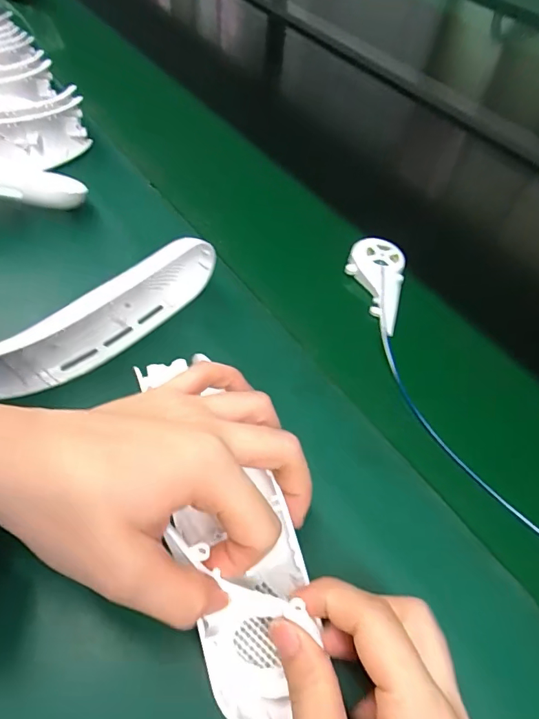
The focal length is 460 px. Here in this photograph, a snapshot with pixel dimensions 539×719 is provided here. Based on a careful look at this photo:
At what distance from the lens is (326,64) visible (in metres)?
0.753

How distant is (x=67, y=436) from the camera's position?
17.2 centimetres

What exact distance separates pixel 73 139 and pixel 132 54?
35.6 cm

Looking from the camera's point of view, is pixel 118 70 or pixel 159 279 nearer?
pixel 159 279

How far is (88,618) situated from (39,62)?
0.533 meters

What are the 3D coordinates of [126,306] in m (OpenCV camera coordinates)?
(-0.100, -0.037, 0.322)

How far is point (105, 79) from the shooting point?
770 mm

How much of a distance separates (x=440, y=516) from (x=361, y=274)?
201 millimetres

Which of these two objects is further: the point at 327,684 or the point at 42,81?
the point at 42,81

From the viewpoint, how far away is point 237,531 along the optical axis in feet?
0.588

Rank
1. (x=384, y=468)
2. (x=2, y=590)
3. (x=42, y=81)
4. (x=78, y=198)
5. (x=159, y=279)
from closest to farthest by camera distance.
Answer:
(x=2, y=590) < (x=384, y=468) < (x=159, y=279) < (x=78, y=198) < (x=42, y=81)

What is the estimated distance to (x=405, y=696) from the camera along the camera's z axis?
6.09 inches

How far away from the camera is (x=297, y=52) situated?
763 millimetres

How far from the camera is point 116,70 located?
0.742 metres

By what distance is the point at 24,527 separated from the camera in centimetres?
16.1

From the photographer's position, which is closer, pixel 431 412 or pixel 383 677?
pixel 383 677

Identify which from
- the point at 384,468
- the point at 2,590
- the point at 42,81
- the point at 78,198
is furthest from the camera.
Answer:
the point at 42,81

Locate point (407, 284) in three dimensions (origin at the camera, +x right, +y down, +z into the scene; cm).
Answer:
(11.5, -6.3, 38.2)

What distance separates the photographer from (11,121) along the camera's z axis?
39.5 centimetres

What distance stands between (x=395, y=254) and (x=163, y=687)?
33.6cm

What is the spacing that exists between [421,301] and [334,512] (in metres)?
0.191

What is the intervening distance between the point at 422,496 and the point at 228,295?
0.211 meters

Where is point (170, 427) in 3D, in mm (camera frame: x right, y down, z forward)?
(-41, 28, 189)
